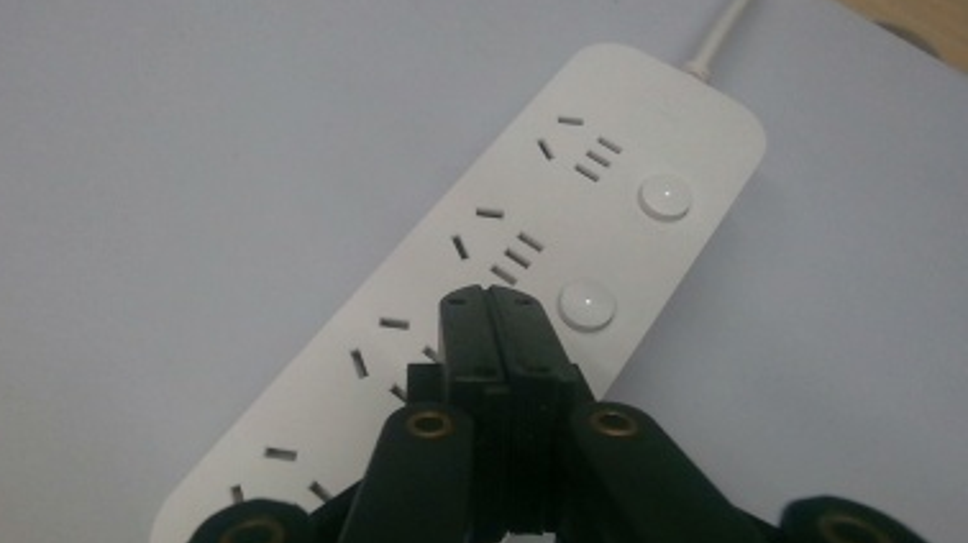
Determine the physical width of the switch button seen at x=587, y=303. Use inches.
About 0.6 inches.
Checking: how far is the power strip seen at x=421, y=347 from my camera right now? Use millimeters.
About 141 millimeters.
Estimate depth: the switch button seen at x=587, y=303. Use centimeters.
About 14.5 centimeters.
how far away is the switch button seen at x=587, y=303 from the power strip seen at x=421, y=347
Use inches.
About 1.8 inches.
